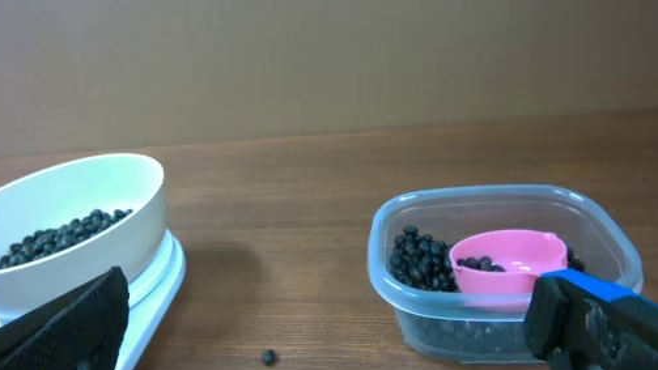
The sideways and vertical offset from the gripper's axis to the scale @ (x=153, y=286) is 147 mm to the left and 178 mm down.
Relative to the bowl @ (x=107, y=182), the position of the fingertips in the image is lower.
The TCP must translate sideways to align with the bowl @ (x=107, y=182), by 222 mm to the left.
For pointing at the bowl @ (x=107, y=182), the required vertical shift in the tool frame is down.
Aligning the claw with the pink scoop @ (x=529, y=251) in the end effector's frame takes 138 mm to the right and 127 mm down.
